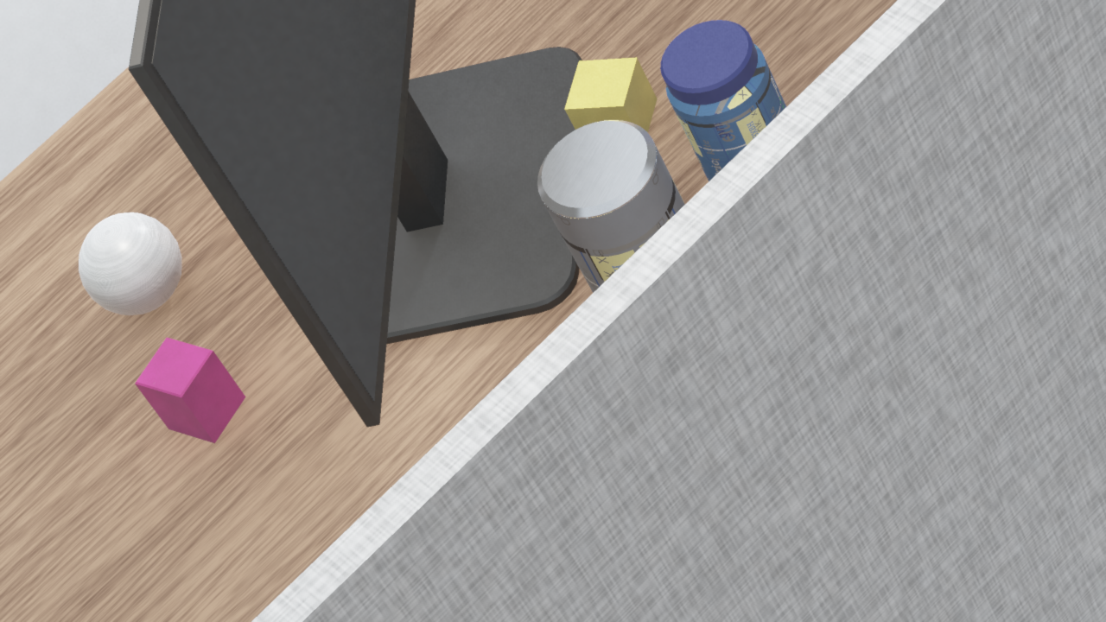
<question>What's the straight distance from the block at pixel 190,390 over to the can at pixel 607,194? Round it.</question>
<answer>1ft.</answer>
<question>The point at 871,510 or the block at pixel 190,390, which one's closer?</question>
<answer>The point at 871,510.</answer>
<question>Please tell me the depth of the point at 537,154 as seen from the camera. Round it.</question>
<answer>7ft.</answer>
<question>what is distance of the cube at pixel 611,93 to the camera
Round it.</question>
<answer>7ft.</answer>
